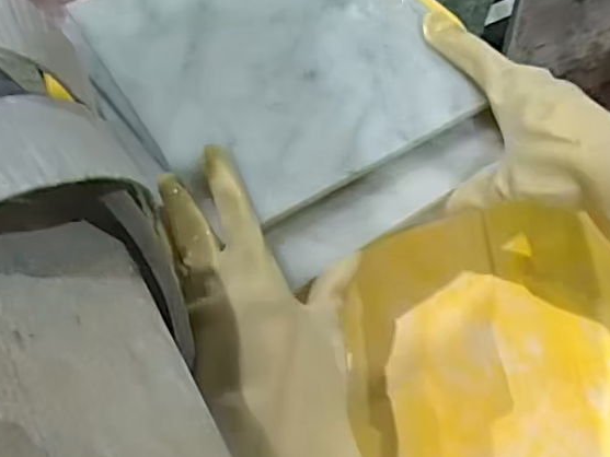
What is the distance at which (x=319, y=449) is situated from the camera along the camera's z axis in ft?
0.989

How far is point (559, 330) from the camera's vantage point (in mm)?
431

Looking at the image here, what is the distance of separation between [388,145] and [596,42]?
1084 mm

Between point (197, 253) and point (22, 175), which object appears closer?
point (22, 175)

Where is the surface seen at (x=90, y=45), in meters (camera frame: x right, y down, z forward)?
(-0.132, -0.113, 0.414)

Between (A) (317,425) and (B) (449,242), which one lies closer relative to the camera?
(A) (317,425)

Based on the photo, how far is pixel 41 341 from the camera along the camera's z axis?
0.659 feet

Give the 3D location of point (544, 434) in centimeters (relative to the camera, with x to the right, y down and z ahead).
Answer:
(14.2, 12.2, 40.2)

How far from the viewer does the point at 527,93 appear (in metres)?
0.368

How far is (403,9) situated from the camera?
438 millimetres

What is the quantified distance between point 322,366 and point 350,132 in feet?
0.465

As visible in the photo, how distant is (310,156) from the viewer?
0.382 m

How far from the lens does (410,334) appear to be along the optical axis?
428 mm

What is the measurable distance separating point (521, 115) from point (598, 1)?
98.1 cm

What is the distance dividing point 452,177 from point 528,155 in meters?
0.055

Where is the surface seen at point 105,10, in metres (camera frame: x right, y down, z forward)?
(-0.127, -0.139, 0.427)

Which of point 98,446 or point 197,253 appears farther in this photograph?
point 197,253

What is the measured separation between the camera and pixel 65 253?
23.2 cm

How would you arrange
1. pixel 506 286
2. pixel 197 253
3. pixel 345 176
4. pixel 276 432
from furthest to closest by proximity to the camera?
pixel 506 286 → pixel 345 176 → pixel 197 253 → pixel 276 432

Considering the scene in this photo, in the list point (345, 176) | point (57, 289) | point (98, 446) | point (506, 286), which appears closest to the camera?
point (98, 446)

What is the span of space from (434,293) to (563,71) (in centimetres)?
100.7

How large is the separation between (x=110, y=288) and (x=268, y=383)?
10.1 cm

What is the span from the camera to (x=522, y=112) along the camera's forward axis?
1.201 ft
